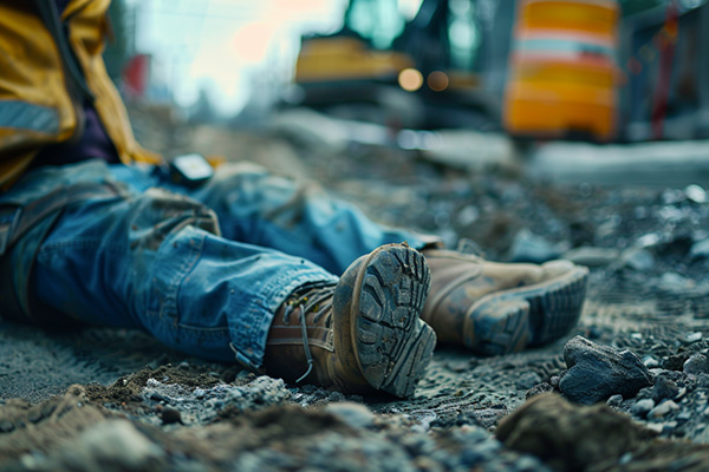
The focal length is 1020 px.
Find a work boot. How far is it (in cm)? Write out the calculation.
Location: (357, 327)
Opposite edges: (266, 372), (427, 293)
Apparent size = √((427 - 266)² + (372 - 293)²) = 179 px
Actual size ≈ 26.2 cm
Distance = focal length × actual size / apparent size = 1020 × 26.2 / 179 = 149.3 cm
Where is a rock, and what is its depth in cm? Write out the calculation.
Location: (115, 447)
Opposite edges: (65, 451), (163, 451)
Apparent size = 163 - 65 = 98 px
Actual size ≈ 10.2 cm
Distance = focal length × actual size / apparent size = 1020 × 10.2 / 98 = 106.2 cm
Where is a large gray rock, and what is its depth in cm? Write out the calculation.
Location: (600, 372)
Opposite edges: (568, 369), (651, 378)
Apparent size = √((651 - 568)² + (378 - 369)²) = 83 px
Actual size ≈ 12.1 cm
Distance = focal length × actual size / apparent size = 1020 × 12.1 / 83 = 148.7 cm
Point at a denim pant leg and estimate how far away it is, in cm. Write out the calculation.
Location: (287, 215)
Opposite edges: (115, 170), (434, 241)
Apparent size = √((434 - 115)² + (241 - 170)²) = 327 px
Actual size ≈ 60.7 cm
Distance = focal length × actual size / apparent size = 1020 × 60.7 / 327 = 189.3 cm
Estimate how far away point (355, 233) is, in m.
1.876
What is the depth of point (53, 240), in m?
1.733
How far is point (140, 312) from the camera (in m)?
1.659
